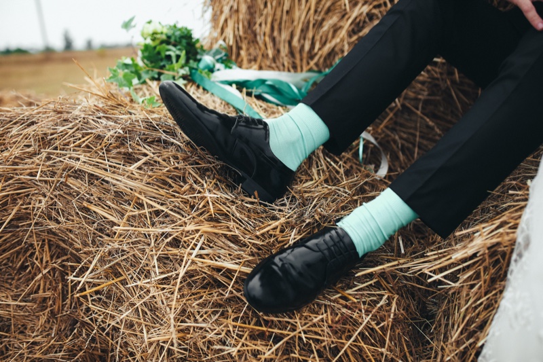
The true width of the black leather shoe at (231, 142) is 0.09 m.
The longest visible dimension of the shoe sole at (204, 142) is 0.27 m.
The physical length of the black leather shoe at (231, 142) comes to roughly 0.29 m.
